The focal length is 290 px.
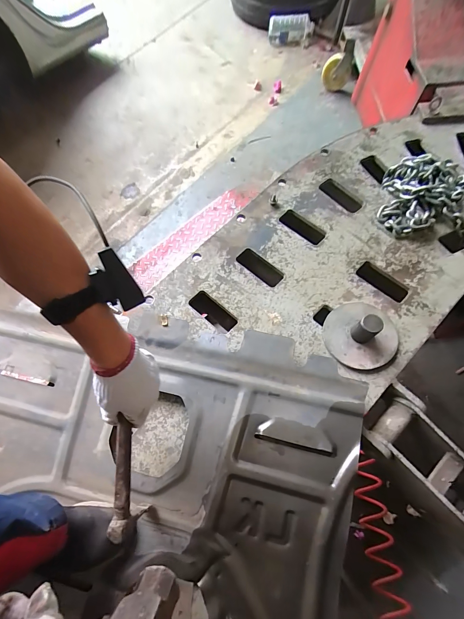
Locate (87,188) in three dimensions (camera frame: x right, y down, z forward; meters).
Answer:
(-0.737, -0.579, 1.514)

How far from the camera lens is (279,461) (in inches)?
18.44

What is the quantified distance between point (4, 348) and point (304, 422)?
0.625m

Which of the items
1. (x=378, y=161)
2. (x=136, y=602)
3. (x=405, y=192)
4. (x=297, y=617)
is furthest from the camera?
(x=378, y=161)

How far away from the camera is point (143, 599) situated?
0.698 ft

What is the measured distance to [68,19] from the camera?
1.945 m

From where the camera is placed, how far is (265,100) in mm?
1901

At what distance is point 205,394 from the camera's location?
512 mm

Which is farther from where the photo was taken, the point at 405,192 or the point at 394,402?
the point at 405,192

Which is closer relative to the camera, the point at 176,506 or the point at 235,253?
the point at 176,506

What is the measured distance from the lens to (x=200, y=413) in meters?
0.498

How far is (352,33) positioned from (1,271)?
2.263 metres

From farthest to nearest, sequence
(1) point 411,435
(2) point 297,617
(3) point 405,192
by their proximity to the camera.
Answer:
(3) point 405,192, (1) point 411,435, (2) point 297,617

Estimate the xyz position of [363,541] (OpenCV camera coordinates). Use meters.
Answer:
(0.414, 0.740, 0.841)

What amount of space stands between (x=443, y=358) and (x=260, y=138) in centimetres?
138.6

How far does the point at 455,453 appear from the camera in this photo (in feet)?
1.816

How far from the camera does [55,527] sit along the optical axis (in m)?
0.319

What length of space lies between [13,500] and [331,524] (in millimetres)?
486

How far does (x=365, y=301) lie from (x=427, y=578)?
34.79 inches

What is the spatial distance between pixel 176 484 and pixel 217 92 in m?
2.270

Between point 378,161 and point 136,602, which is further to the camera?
point 378,161

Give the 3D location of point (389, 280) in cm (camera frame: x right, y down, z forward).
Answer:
(34.0, -5.1, 69.6)

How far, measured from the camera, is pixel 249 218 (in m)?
0.765
